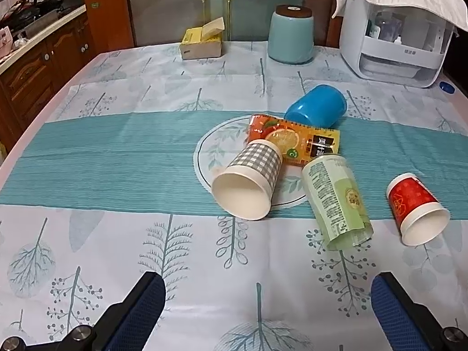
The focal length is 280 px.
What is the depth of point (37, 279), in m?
0.264
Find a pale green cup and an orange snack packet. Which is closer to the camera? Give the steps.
Pale green cup: pixel (335, 201), depth ~ 30.1 cm
Orange snack packet: pixel (294, 140), depth ~ 36.4 cm
Compare the depths: 30.1 < 36.4
Closer to the camera: pale green cup
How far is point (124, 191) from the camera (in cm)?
36.3
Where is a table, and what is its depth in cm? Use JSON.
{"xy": [39, 301], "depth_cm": 24.8}
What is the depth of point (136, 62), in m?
0.624
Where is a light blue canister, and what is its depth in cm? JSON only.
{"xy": [292, 35], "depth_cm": 56.5}
